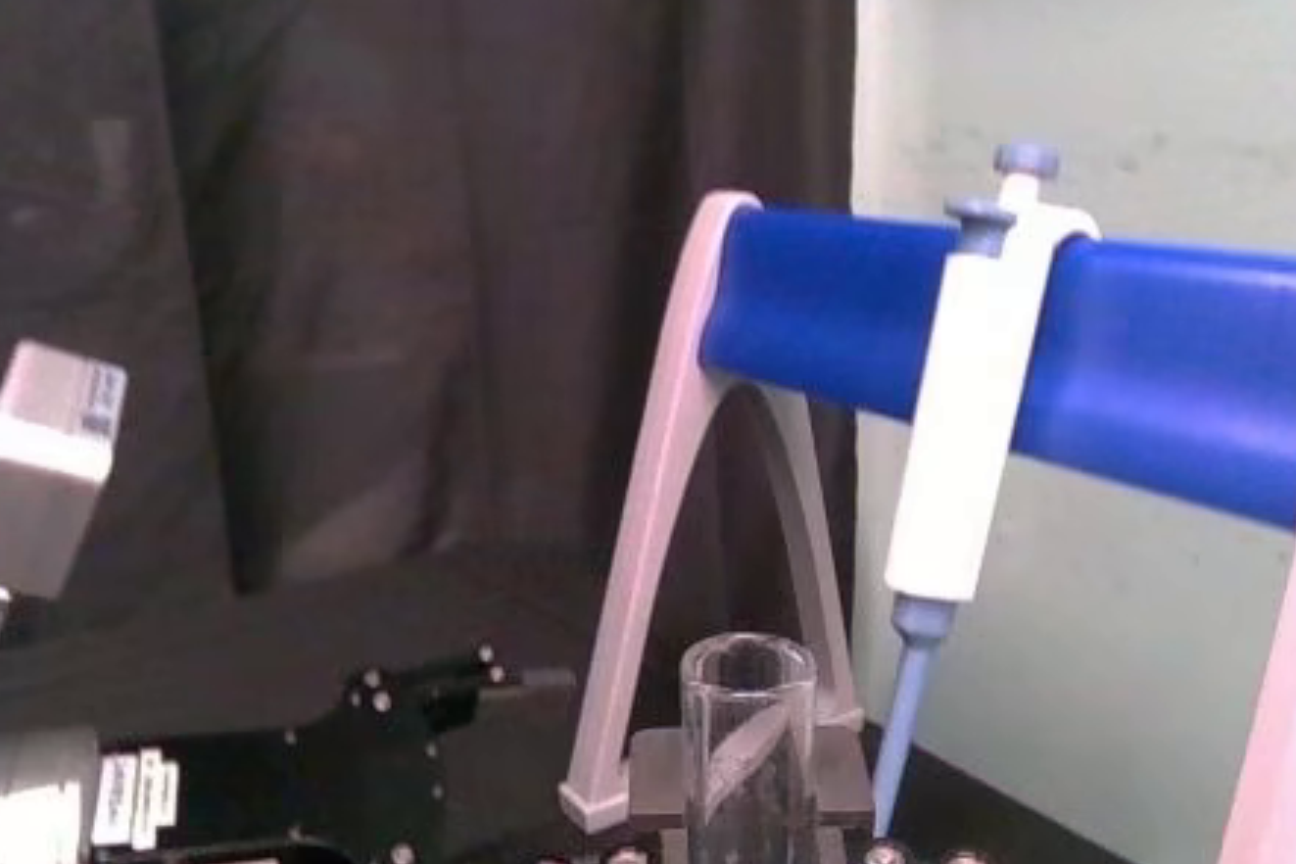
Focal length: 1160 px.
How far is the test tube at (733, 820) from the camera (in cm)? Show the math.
Real span ≈ 1.6 cm
Edge pixels: (685, 822), (814, 819)
Span in the image = √((814 − 685)² + (822 − 819)²) = 129 px
Distance = focal length × real span ÷ span in the image = 1160 × 1.6 ÷ 129 = 14.4 cm
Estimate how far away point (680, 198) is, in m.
0.853
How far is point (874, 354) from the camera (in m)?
0.412
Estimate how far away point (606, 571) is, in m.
0.808
